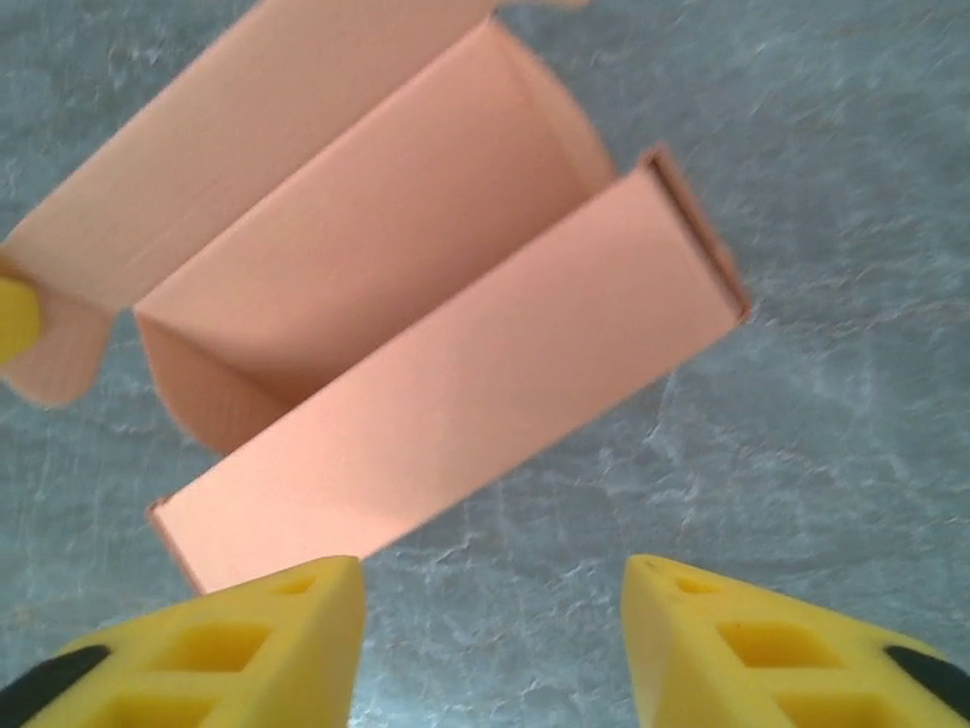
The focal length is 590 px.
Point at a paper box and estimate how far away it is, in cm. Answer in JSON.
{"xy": [385, 261], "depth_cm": 18.7}
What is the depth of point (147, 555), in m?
0.274
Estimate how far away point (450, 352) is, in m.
0.131
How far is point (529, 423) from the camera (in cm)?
13.2
